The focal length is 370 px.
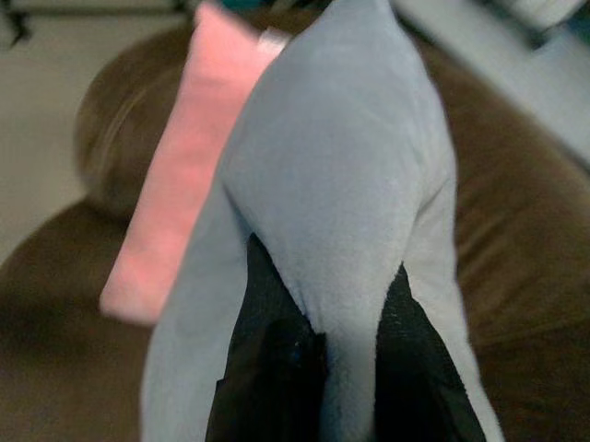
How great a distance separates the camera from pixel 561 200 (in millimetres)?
470

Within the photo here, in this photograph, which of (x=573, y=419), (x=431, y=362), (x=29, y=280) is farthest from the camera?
(x=29, y=280)

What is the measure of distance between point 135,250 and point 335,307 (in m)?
0.458

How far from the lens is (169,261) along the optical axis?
0.455 metres

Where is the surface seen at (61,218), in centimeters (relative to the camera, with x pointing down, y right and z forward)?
(0.1, -35.1, 56.6)

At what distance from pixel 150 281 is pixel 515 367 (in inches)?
17.70

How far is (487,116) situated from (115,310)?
0.557 metres

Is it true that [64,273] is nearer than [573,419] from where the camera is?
No

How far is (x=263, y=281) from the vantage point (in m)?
0.066

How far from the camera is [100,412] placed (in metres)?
0.429

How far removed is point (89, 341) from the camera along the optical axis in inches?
18.37

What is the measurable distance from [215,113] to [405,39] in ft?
1.006

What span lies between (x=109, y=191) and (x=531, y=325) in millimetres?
586

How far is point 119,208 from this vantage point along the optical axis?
0.567 metres

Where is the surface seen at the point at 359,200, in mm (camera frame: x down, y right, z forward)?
(-3, 12, 66)

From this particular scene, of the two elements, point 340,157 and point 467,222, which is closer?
point 340,157

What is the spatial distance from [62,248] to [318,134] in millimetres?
567

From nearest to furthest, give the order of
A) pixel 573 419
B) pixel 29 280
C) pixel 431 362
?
pixel 431 362
pixel 573 419
pixel 29 280

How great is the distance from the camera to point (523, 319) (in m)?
0.454

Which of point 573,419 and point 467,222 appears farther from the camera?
point 467,222

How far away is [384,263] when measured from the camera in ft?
0.206

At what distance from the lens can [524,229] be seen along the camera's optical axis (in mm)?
472

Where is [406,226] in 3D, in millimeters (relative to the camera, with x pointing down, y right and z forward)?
(2, 20, 68)
